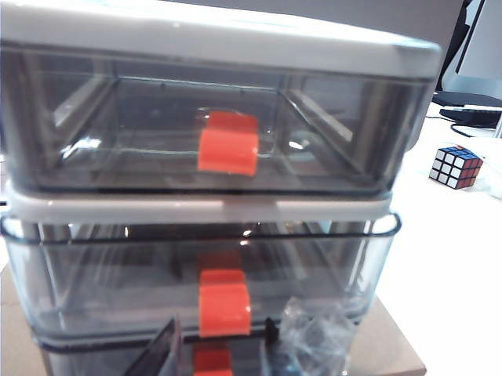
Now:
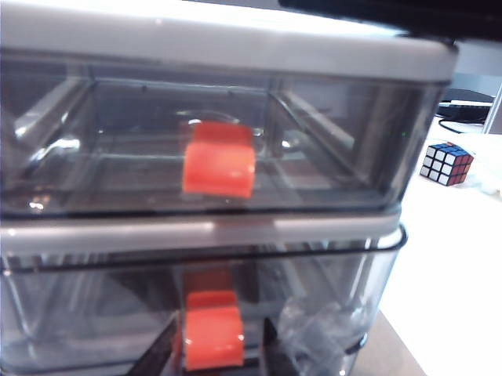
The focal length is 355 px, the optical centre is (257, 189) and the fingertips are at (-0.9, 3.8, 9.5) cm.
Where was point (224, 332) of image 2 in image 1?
[233, 304]
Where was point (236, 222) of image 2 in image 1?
[242, 200]
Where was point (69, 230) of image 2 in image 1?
[98, 202]
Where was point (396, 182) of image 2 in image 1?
[387, 172]
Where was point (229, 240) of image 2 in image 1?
[236, 216]
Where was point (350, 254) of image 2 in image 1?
[347, 238]
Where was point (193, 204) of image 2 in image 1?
[205, 184]
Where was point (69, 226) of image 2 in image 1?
[98, 199]
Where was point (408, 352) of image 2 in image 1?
[405, 340]
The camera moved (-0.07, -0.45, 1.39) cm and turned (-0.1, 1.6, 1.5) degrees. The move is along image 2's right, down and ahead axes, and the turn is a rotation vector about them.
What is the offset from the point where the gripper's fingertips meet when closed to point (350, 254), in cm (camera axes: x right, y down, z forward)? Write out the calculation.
Same point in image 1: (347, 238)
Lens distortion: small
Without the rotation = (347, 238) rotated by (0.1, -1.6, -1.5) degrees = (338, 235)
Shift in y = 235 - 254 = -19 px
Pixels from centre = 235 - 189 = 46 px
Depth = (focal length · move down - pixels from centre · move ahead) / shift = (355 · (-0.45) - 46 · 1.39) / (-19) = (-159.75 - 63.94) / (-19) = -223.69 / (-19) = 11.8 cm
Right of the camera = (x - centre x) · depth / focal length = (350 - 257) · 11.8 / 355 = 3.1 cm
Down from the camera = (y - centre y) · depth / focal length = (254 - 189) · 11.8 / 355 = 2.2 cm
From the fingertips = (right, down, depth) - fingertips = (3.1, 2.2, 11.8) - (-0.9, 3.8, 9.5) = (4.0, -1.6, 2.3) cm
Between the fingers? no
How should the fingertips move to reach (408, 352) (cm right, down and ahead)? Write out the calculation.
Same point in image 1: (405, 340)
Lens distortion: small
Without the rotation = (405, 340) rotated by (0.1, -1.6, -1.5) degrees = (397, 334)
Shift in y = 334 - 352 = -18 px
Pixels from centre = 334 - 189 = 145 px
Depth = (focal length · move down - pixels from centre · move ahead) / shift = (355 · (-0.45) - 145 · 1.39) / (-18) = (-159.75 - 201.55) / (-18) = -361.3 / (-18) = 20.1 cm
Right of the camera = (x - centre x) · depth / focal length = (408 - 257) · 20.1 / 355 = 8.5 cm
Down from the camera = (y - centre y) · depth / focal length = (352 - 189) · 20.1 / 355 = 9.2 cm
From the fingertips = (right, down, depth) - fingertips = (8.5, 9.2, 20.1) - (-0.9, 3.8, 9.5) = (9.4, 5.4, 10.6) cm
Between the fingers? no
